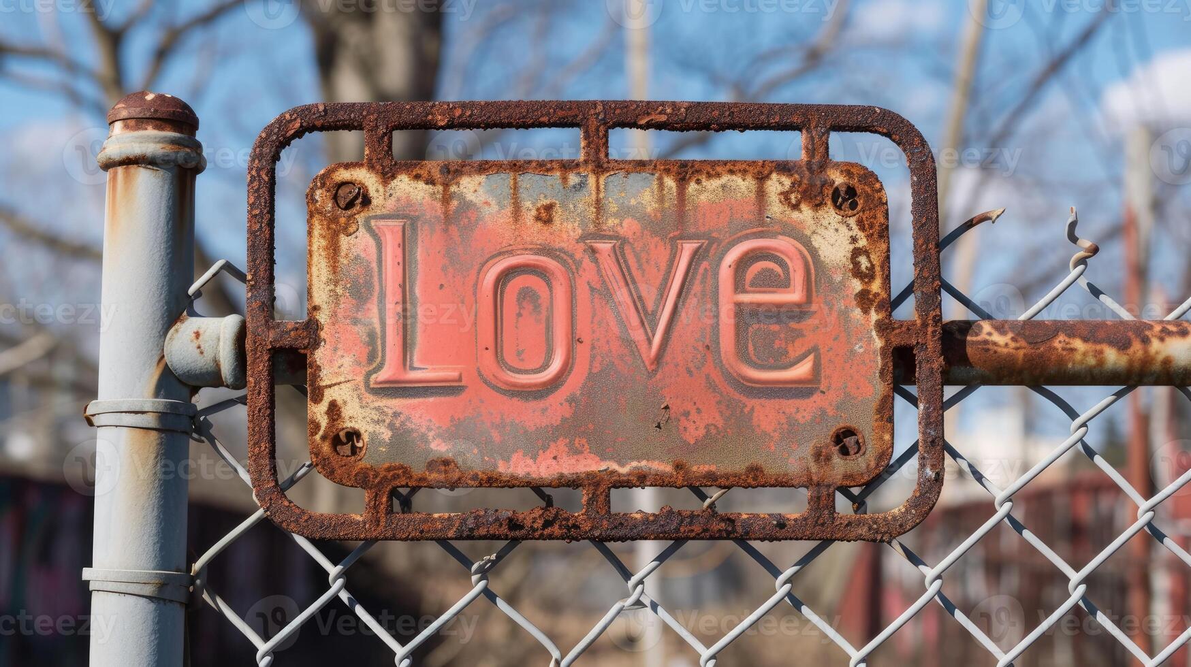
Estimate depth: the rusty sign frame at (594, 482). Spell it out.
eighty-two centimetres
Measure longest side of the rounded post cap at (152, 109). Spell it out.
five centimetres
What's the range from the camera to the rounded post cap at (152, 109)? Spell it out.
eighty-six centimetres
